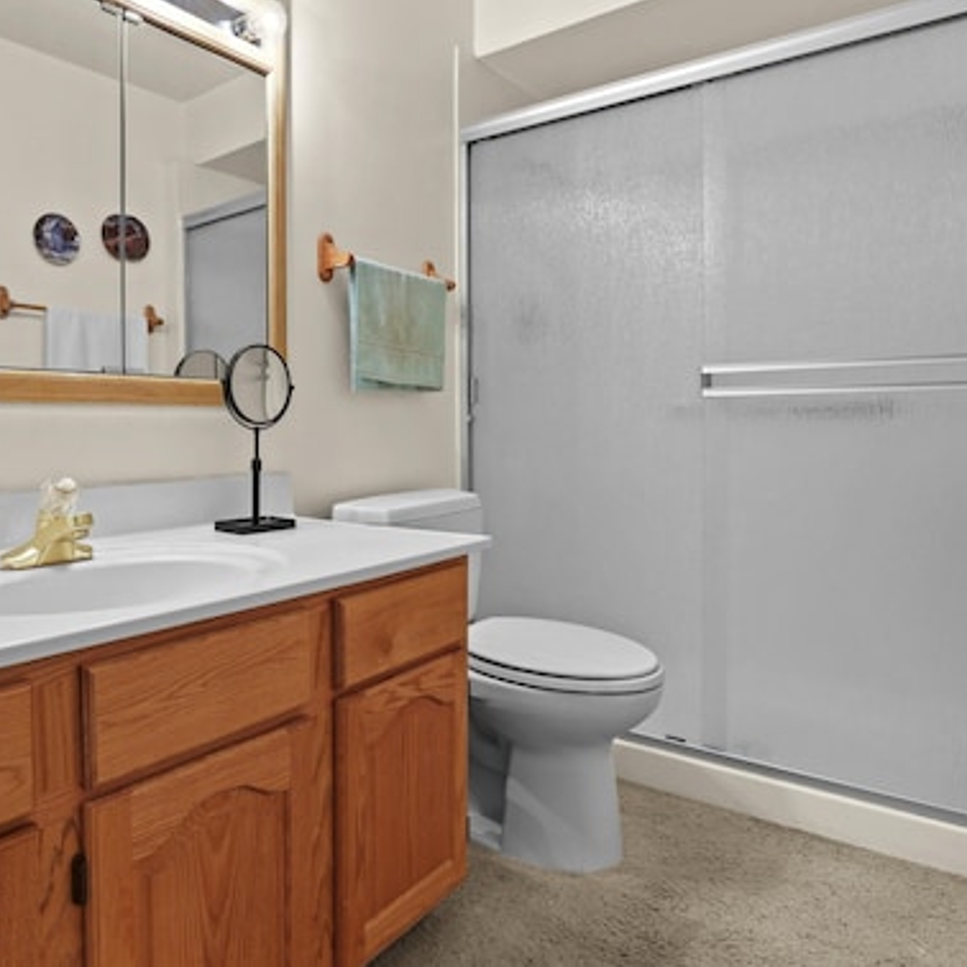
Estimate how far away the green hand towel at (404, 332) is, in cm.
220.5
